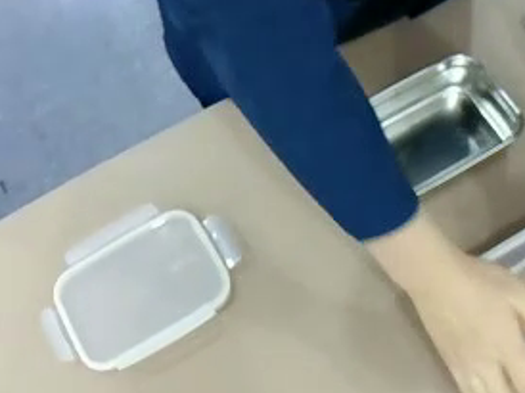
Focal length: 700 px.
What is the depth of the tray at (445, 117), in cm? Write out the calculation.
Physical size ≈ 12.5 cm
Edges: (423, 69), (474, 163)
Size in pixels = √((474 − 423)² + (163 − 69)²) = 107 px
Distance from the camera = focal length × physical size / size in pixels = 700 × 12.5 / 107 = 81.8 cm
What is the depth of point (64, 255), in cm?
78.1
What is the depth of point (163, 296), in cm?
75.0
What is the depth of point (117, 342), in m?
0.737
